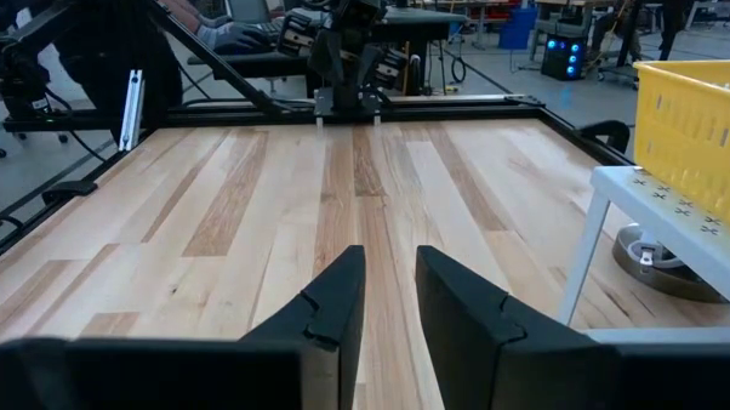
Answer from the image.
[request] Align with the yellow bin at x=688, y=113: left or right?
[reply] Right
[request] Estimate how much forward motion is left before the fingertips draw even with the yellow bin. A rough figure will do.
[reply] Approx. 10 cm
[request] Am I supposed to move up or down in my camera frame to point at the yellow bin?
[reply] Up
